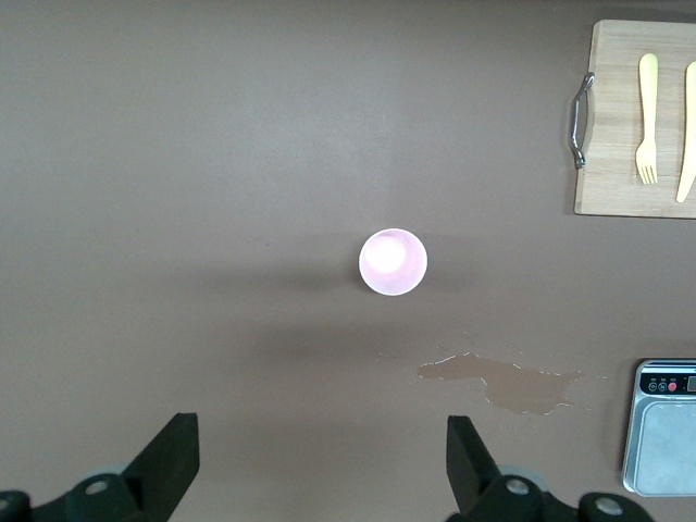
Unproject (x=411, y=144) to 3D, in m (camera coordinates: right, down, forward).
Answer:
(0.076, -0.154, 0.533)

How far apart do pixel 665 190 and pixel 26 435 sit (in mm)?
909

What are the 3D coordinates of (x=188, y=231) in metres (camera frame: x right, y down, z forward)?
(-0.206, -0.044, 0.533)

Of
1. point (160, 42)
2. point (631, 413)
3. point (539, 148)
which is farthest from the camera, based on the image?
point (631, 413)

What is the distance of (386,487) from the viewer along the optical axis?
1.988 ft

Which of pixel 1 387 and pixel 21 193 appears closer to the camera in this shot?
pixel 21 193

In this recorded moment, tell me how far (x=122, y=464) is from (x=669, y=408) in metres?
0.76

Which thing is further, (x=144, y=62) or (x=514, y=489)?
(x=144, y=62)

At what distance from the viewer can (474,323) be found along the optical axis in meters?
0.58

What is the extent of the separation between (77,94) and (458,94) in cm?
46.2

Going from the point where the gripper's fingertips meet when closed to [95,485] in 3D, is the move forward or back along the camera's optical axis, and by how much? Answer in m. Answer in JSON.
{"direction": "back", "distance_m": 0.061}

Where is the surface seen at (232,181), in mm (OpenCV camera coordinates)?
(-149, -106, 526)

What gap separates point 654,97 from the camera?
53.2 centimetres

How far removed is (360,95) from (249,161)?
0.526 feet

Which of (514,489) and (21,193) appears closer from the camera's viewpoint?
(514,489)

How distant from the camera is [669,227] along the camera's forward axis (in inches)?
22.49

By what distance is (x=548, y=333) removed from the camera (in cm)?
58.5

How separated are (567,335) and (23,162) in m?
0.74

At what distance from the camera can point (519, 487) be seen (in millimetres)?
102

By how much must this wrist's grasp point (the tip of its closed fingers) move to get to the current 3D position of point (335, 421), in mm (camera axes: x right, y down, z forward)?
(-12, 154, 421)

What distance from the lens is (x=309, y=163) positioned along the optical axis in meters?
0.53

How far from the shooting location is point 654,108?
21.00 inches

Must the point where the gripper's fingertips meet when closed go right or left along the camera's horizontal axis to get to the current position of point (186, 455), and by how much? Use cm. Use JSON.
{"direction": "left", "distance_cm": 4.5}

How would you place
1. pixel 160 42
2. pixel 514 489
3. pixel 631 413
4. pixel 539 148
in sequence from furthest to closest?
1. pixel 631 413
2. pixel 539 148
3. pixel 160 42
4. pixel 514 489

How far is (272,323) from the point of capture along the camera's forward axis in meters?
0.56

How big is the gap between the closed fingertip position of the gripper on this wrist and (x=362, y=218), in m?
0.40

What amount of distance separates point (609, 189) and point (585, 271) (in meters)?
0.11
